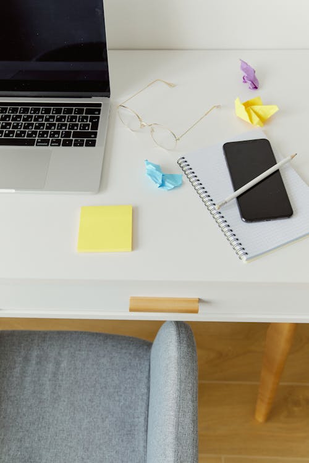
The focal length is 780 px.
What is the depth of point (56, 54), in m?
1.231
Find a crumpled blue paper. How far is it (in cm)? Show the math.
Position in the image: (162, 176)
Edges: (146, 167), (178, 186)
Size in pixels = √((178 - 146)² + (186 - 167)²) = 37 px
True size ≈ 5.7 cm
Depth = focal length · true size / size in pixels = 780 · 5.7 / 37 = 120.2 cm
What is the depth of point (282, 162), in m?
1.177
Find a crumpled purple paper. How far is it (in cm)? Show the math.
Position in the image: (249, 75)
Edges: (241, 59), (255, 89)
Size in pixels = √((255 - 241)² + (89 - 59)²) = 33 px
True size ≈ 5.5 cm
Depth = focal length · true size / size in pixels = 780 · 5.5 / 33 = 130.0 cm
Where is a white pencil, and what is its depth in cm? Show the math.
Position in the image: (254, 181)
Edges: (215, 207), (295, 154)
Size in pixels = √((295 - 215)² + (207 - 154)²) = 96 px
True size ≈ 14.3 cm
Depth = focal length · true size / size in pixels = 780 · 14.3 / 96 = 116.2 cm
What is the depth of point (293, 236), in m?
1.115
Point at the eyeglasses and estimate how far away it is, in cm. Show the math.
Position in the image: (156, 128)
Edges: (118, 111), (190, 129)
Size in pixels = √((190 - 118)² + (129 - 111)²) = 74 px
True size ≈ 11.8 cm
Depth = focal length · true size / size in pixels = 780 · 11.8 / 74 = 124.4 cm
